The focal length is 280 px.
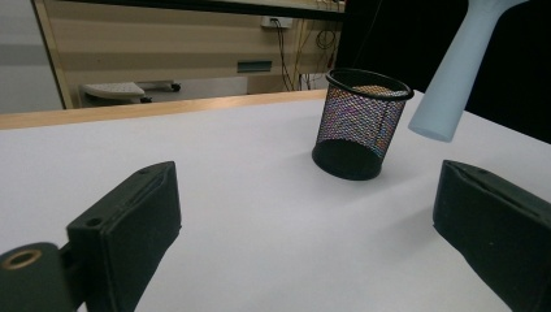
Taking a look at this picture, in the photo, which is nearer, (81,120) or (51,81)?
(81,120)

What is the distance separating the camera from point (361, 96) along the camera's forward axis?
0.258 metres

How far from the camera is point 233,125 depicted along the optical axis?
15.19 inches

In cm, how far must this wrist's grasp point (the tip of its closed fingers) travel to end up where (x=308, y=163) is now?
21.4

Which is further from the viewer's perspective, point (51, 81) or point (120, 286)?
point (51, 81)

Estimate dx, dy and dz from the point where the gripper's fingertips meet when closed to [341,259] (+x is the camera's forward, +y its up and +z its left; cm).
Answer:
(9.9, -7.0, -4.0)

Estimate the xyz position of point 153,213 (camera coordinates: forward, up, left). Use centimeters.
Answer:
(7.6, -1.6, 3.3)

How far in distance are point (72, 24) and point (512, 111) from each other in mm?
1548

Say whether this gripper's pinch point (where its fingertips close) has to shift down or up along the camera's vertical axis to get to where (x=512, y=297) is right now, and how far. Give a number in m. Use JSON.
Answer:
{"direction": "down", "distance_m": 0.027}

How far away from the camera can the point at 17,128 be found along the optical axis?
34.3 centimetres

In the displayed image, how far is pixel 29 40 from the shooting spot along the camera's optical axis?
40.32 inches

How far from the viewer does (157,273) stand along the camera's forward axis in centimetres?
18.4

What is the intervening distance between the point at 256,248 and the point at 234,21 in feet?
4.564

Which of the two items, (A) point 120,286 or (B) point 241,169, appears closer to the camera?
(A) point 120,286

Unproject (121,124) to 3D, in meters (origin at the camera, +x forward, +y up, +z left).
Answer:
(0.349, 0.040, 0.192)

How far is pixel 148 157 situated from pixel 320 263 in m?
0.204

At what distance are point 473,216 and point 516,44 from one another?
3.282 feet

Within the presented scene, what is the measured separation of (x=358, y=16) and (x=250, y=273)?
4.880 feet

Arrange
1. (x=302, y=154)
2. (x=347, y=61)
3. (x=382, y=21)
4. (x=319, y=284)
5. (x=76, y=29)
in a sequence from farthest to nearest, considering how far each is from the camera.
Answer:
(x=347, y=61) → (x=382, y=21) → (x=76, y=29) → (x=302, y=154) → (x=319, y=284)

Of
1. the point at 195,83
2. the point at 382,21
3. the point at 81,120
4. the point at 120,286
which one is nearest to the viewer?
the point at 120,286

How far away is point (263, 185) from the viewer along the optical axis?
0.279 metres

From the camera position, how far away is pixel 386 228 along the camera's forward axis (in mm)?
248

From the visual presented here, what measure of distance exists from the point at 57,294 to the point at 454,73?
23.1cm

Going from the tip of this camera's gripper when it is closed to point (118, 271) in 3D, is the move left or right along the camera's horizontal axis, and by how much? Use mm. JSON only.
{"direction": "left", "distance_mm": 44}

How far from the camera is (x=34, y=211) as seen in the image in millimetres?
216

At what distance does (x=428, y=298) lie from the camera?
19.3 cm

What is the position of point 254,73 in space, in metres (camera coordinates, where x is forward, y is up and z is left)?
(1.592, 0.468, 0.124)
